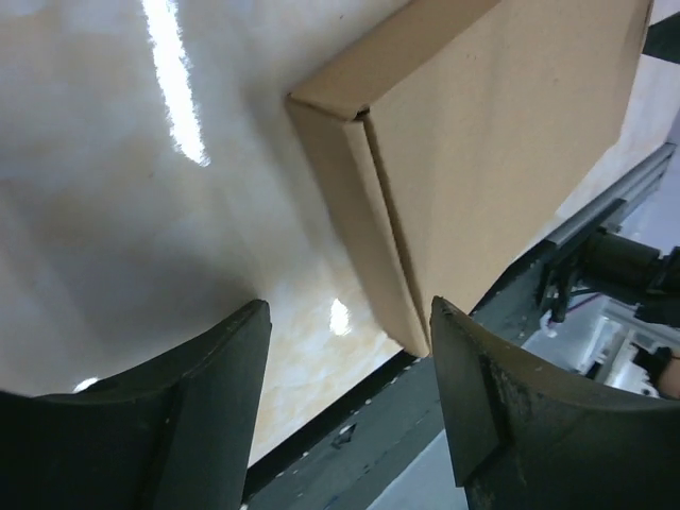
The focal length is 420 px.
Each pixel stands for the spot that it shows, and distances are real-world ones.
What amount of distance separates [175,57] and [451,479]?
477 millimetres

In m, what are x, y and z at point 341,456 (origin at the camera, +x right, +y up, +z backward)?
(-0.002, -0.120, -0.247)

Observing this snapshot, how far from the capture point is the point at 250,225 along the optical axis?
134 mm

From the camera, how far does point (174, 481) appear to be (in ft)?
0.237

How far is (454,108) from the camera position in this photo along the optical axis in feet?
0.426

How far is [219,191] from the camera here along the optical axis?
0.398 feet

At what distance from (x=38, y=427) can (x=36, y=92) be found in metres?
0.071

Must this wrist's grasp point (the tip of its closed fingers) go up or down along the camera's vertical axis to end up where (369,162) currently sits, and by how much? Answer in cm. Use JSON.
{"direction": "up", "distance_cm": 4.5}

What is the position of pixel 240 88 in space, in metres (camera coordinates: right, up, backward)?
(-0.029, 0.046, -0.113)

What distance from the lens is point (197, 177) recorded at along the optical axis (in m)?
0.115

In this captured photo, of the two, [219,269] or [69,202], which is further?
[219,269]

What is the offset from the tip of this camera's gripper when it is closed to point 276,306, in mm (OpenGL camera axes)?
(-27, 0, -10)

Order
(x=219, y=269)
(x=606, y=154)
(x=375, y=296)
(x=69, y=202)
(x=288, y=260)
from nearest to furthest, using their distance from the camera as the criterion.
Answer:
1. (x=69, y=202)
2. (x=219, y=269)
3. (x=288, y=260)
4. (x=375, y=296)
5. (x=606, y=154)

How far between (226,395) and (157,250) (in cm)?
4.5

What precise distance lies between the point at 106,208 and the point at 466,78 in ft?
0.359

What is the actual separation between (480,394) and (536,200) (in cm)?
15.0

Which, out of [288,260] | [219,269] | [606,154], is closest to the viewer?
[219,269]

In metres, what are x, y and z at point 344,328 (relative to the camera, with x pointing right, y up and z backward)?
(0.000, -0.035, -0.198)

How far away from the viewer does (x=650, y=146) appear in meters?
0.506

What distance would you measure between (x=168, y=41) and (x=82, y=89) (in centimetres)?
2.2

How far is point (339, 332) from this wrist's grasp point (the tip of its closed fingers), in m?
0.050

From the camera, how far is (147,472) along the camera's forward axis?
2.53 inches

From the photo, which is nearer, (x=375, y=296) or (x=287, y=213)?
(x=287, y=213)

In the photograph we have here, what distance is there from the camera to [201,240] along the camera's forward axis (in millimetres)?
124

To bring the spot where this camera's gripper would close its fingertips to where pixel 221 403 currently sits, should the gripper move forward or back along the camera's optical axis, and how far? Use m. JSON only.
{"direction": "back", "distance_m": 0.053}

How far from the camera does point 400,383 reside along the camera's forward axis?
26.3 centimetres

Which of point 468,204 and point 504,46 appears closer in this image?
point 504,46
